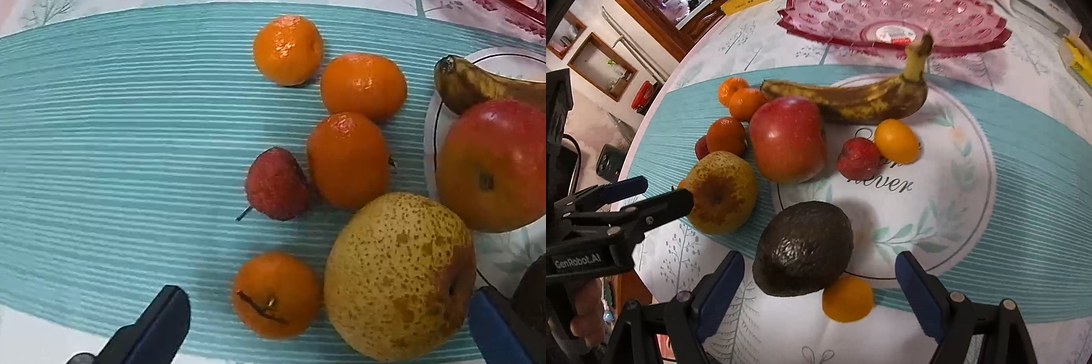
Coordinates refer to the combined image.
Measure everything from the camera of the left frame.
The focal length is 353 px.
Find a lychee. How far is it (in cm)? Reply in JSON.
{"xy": [276, 183], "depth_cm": 15.8}
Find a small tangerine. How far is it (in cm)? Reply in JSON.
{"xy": [276, 294], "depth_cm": 14.0}
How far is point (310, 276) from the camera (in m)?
0.150
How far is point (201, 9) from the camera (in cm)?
22.0
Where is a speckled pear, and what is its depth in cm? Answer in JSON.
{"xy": [399, 276], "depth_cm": 12.0}
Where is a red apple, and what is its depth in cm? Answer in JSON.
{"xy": [502, 164], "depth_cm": 14.1}
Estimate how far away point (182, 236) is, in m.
0.176
